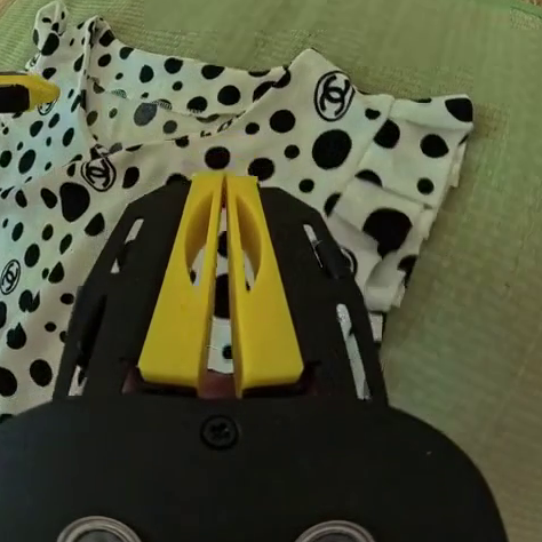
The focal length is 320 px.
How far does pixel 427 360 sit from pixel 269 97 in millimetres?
180

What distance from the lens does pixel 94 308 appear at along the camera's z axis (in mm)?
70

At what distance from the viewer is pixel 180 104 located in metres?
0.21

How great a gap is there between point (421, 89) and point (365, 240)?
0.363 ft

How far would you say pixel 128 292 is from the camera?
0.07 meters

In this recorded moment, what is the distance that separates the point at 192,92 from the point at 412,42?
0.554 ft

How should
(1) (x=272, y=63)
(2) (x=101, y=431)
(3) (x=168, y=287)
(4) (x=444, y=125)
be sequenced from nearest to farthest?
(2) (x=101, y=431) < (3) (x=168, y=287) < (4) (x=444, y=125) < (1) (x=272, y=63)

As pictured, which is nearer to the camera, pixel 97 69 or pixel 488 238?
pixel 488 238

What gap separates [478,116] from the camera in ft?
0.54

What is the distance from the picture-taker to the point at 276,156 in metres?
0.19

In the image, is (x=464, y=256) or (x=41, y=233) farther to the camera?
(x=41, y=233)

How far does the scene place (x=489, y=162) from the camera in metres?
0.16

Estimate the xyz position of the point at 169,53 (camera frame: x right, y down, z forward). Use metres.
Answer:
(-0.085, -0.184, 0.220)

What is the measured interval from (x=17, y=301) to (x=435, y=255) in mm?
308

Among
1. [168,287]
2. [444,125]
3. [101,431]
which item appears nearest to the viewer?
[101,431]

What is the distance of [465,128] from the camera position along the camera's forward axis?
0.15 m

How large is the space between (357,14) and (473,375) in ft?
0.83

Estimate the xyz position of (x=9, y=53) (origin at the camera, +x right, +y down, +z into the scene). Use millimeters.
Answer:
(-390, -303, 291)

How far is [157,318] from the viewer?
7.1cm

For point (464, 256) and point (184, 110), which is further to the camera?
point (184, 110)

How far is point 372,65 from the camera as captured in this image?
7.28 inches

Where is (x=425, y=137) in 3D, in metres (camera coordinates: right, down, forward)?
(0.090, -0.069, 0.160)

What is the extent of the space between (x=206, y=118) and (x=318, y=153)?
3.39 inches
